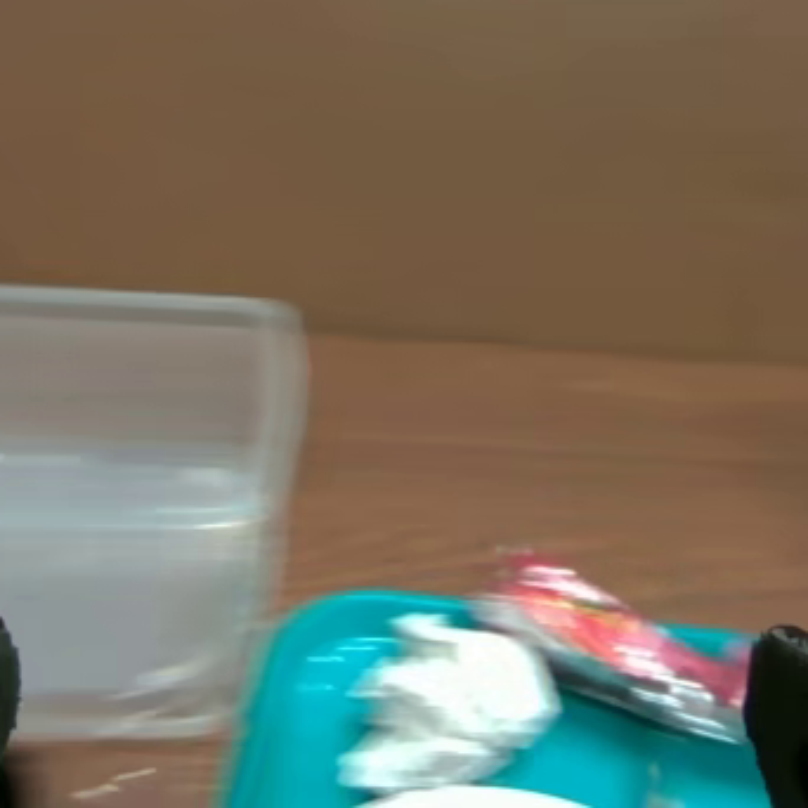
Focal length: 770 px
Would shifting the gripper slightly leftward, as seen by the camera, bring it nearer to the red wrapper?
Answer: no
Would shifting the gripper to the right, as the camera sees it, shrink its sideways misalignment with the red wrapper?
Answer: yes
